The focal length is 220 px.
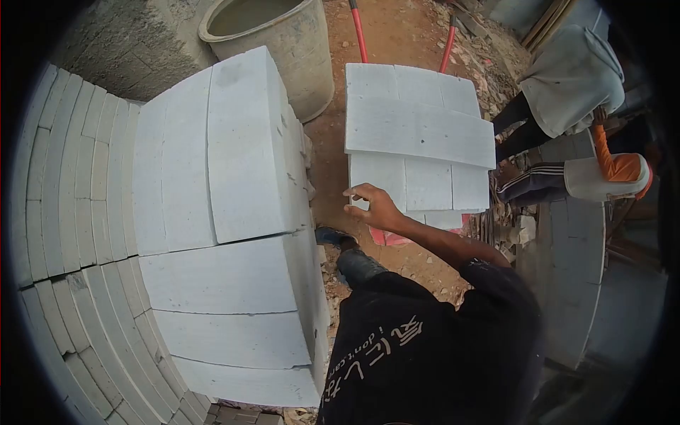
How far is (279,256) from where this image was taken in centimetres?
50.7

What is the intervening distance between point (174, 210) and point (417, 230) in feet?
2.16

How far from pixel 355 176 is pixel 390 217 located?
0.34 m

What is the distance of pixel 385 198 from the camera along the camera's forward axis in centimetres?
44.8

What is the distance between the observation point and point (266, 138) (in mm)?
498

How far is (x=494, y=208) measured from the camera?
140.1 cm

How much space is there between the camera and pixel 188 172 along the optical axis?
502mm

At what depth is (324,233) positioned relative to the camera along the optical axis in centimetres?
131.6

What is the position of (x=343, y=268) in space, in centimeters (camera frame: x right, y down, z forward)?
(0.2, 19.3, 82.3)

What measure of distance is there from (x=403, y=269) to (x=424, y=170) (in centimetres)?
87.7

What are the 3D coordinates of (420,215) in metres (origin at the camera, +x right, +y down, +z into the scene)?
(0.348, -0.014, 0.938)

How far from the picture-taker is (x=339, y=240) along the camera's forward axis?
130.9cm

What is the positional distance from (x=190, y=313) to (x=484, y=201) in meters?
1.17

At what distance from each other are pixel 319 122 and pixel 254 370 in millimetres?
1389

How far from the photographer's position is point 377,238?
93.4cm

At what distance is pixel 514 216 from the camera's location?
4.752 feet

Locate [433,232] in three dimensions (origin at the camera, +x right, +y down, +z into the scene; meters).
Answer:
(0.178, 0.028, 0.404)
